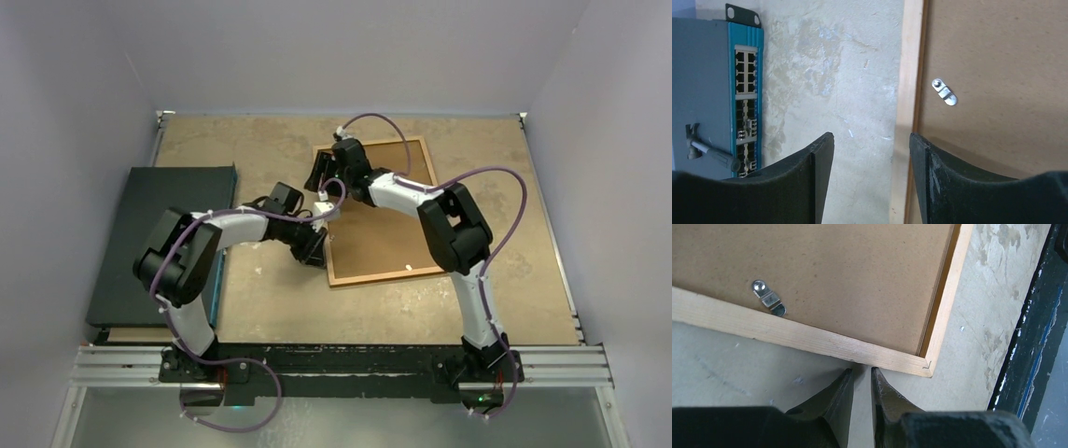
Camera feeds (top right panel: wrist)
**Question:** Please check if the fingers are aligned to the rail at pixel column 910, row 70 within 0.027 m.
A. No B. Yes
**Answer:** A

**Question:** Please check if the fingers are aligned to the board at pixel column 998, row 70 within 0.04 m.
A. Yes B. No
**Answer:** B

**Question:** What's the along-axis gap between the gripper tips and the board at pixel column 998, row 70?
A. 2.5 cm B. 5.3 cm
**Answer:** A

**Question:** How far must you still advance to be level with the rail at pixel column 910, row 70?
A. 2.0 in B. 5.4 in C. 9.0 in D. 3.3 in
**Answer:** A

